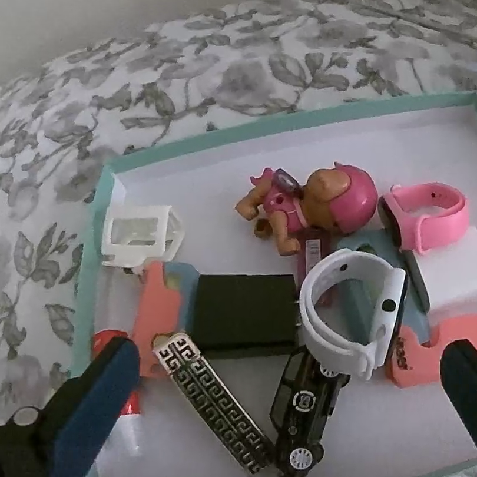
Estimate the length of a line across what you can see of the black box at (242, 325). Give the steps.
Physical size ~ 4.2 cm
Opposite edges: (242, 274), (242, 355)
Size in pixels = 355 - 274 = 81 px
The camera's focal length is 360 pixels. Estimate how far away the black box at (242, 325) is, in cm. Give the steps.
Distance = focal length * physical size / size in pixels = 360 * 4.2 / 81 = 18.7 cm
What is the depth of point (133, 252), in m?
0.212
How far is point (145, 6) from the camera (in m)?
0.443
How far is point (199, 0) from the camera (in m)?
0.449
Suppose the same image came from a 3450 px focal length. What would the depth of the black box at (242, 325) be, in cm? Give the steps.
Distance = focal length * physical size / size in pixels = 3450 * 4.2 / 81 = 178.9 cm
